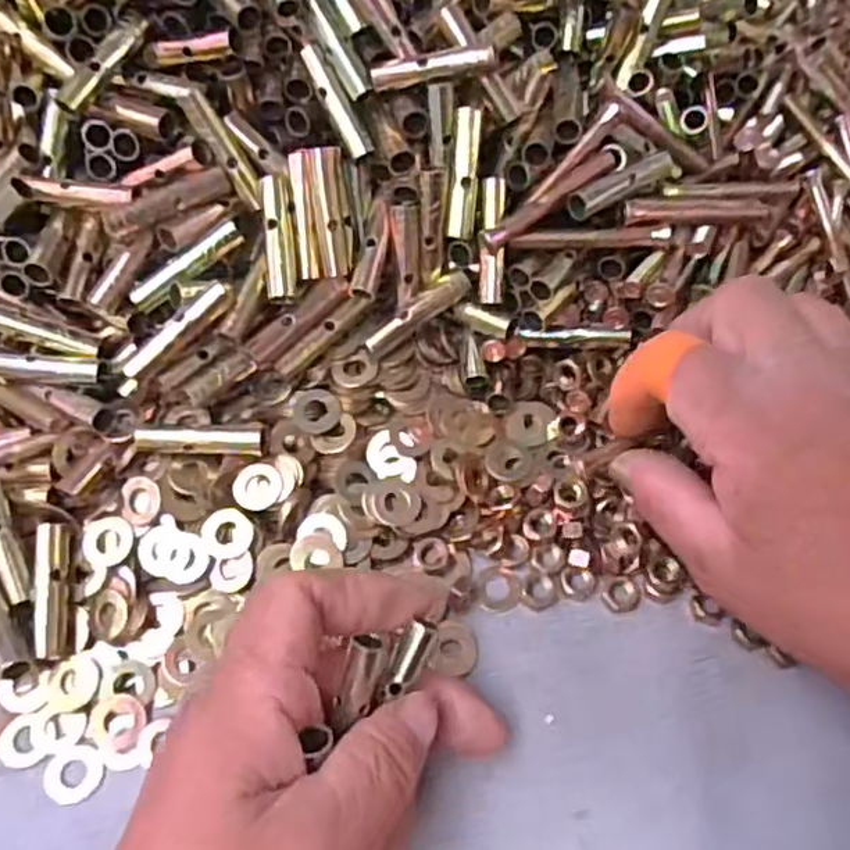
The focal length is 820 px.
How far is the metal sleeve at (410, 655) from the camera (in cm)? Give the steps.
Edge pixels: (419, 620), (392, 700)
Physical span ≈ 2.4 cm
Span in the image = √((419 - 392)² + (700 - 620)²) = 84 px
Distance = focal length · physical span / span in the image = 820 · 2.4 / 84 = 23.4 cm
